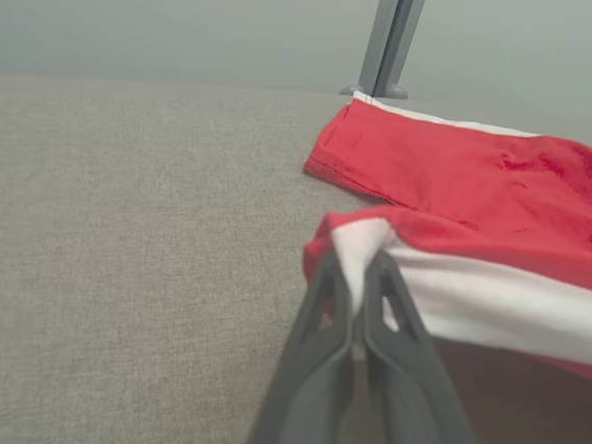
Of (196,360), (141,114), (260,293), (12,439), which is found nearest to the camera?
(12,439)

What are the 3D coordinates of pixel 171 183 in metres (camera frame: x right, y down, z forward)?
(-0.071, -0.022, 0.307)

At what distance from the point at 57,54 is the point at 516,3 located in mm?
630

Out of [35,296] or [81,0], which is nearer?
[35,296]

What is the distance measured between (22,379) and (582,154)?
1.199ft

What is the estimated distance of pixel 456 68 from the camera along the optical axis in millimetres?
777

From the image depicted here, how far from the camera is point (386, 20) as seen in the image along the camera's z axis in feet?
2.285

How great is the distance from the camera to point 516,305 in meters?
0.116

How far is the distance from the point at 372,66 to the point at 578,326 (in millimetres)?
677

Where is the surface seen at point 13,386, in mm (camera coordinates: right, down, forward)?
(-105, 61, 208)

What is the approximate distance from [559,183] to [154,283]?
27.8 cm

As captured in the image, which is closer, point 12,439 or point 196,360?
point 12,439

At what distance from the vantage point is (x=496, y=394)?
23.3 centimetres

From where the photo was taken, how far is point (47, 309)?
0.234 metres

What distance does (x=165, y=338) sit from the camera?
0.756 feet

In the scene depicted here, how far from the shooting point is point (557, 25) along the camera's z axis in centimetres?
74.7

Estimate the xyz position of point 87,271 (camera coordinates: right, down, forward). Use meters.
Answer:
(-0.095, 0.023, 0.250)

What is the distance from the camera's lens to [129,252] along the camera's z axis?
10.36 inches

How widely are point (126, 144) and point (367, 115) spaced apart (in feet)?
0.556

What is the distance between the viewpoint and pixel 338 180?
32.6cm

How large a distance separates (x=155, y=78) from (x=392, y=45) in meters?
0.335

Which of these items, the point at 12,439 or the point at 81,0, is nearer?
the point at 12,439

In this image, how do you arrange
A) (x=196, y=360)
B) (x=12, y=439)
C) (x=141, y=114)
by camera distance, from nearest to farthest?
(x=12, y=439) < (x=196, y=360) < (x=141, y=114)
